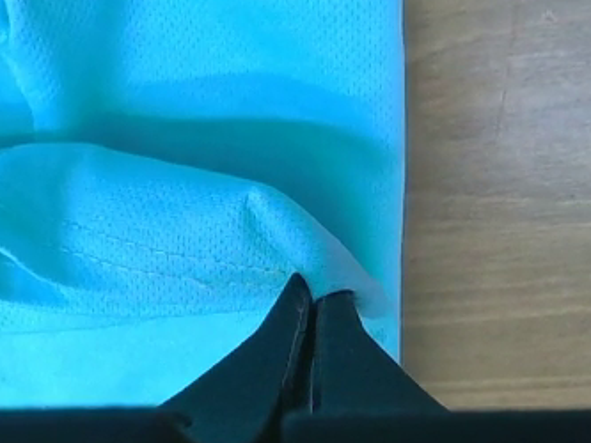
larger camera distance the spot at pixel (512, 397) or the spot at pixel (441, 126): spot at pixel (512, 397)
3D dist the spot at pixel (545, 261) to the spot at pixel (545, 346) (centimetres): 3.1
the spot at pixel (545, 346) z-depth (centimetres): 20.1
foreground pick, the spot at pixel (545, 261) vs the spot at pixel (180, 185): spot at pixel (180, 185)
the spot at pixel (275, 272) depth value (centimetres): 15.1
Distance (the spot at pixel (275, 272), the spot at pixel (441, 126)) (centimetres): 5.5
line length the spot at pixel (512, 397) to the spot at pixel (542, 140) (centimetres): 8.8
